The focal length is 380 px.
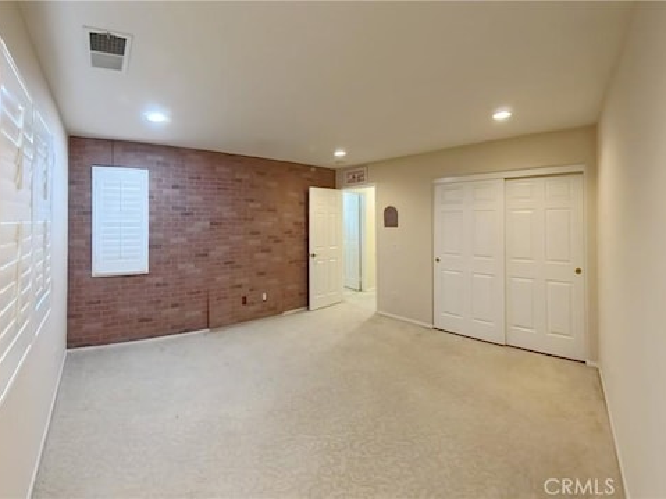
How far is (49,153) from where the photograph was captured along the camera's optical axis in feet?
7.82

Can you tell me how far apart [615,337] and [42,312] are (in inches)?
141

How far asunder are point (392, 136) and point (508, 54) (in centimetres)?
193

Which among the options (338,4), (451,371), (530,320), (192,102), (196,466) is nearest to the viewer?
(338,4)

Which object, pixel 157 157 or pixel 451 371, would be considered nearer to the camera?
pixel 451 371

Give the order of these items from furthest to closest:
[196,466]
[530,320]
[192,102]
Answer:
[530,320] → [192,102] → [196,466]

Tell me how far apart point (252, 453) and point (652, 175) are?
2.36m

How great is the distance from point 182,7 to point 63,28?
693 mm

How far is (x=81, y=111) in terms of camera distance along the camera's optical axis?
3064 millimetres

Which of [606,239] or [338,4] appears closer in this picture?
[338,4]

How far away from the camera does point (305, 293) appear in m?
5.98

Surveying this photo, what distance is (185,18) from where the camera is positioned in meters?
1.78

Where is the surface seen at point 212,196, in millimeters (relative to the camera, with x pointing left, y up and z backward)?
(1592, 690, -4825)

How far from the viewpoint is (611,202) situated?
8.84 ft

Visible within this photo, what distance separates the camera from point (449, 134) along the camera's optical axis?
158 inches

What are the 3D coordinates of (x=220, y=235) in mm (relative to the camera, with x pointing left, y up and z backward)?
(1514, 185, -4932)

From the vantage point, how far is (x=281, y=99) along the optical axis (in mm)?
2875

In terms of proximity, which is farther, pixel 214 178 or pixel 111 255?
pixel 214 178

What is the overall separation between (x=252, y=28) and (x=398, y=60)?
881mm

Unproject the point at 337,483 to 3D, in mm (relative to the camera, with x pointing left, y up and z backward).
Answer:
(-15, -1227, -1988)

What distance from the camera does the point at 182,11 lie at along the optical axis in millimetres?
1725

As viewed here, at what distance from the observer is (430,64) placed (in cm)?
233

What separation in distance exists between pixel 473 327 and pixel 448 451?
8.30ft
